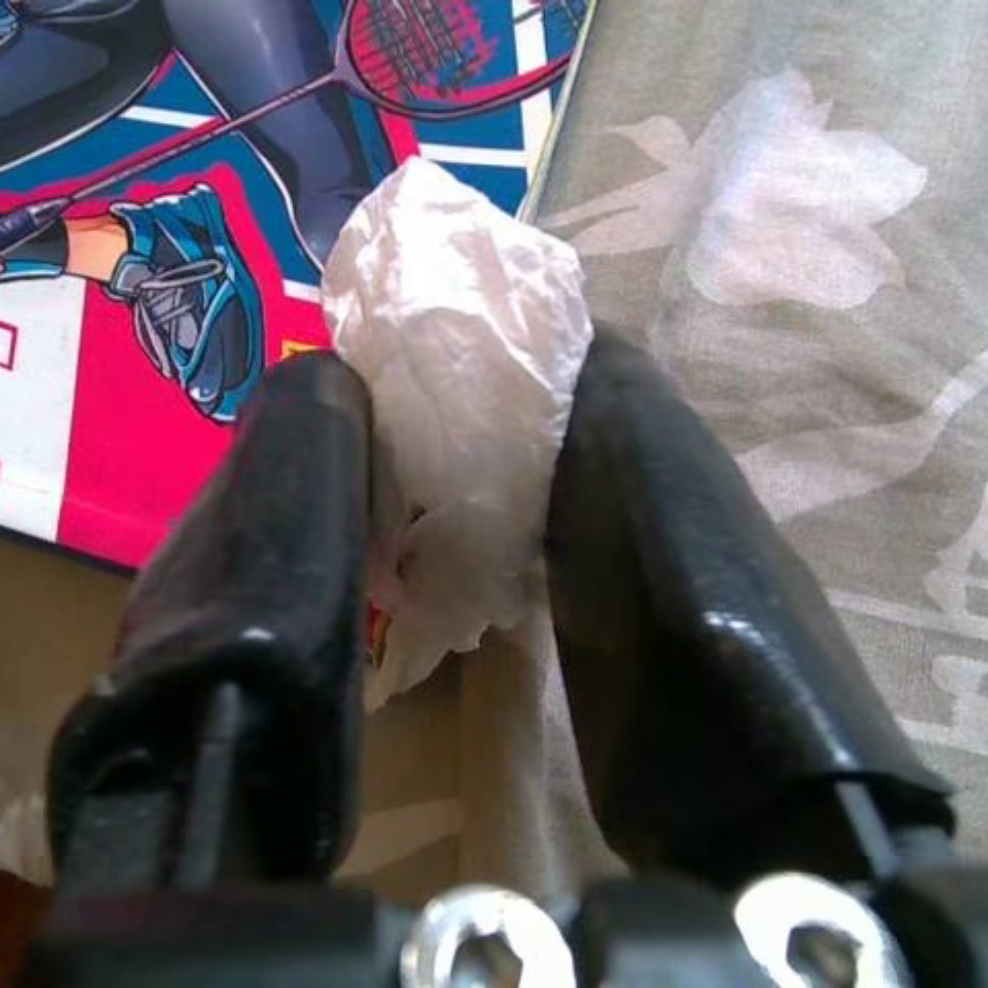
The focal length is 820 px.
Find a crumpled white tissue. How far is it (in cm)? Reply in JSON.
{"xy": [462, 353], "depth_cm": 7.9}
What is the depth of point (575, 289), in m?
0.088
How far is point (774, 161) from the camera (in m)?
0.116
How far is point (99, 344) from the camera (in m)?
0.126
